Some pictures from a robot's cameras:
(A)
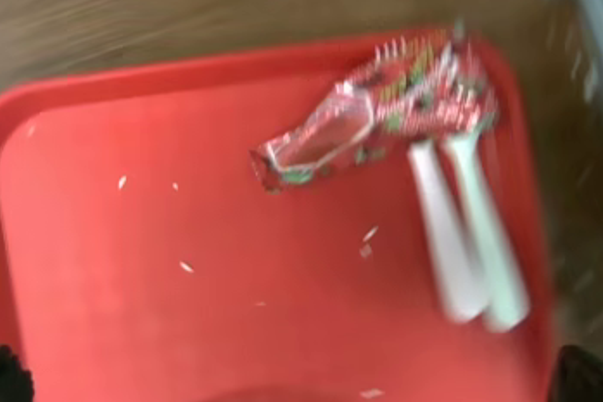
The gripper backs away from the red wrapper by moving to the left.
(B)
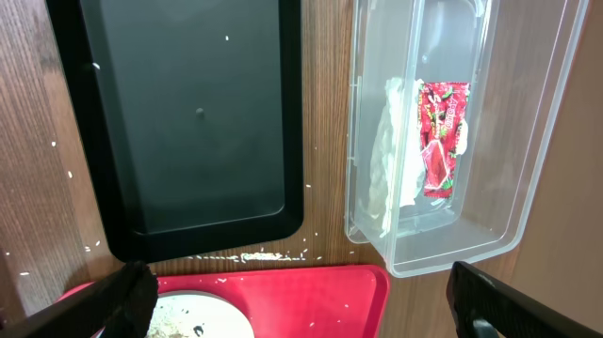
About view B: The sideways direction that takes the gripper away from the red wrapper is left.
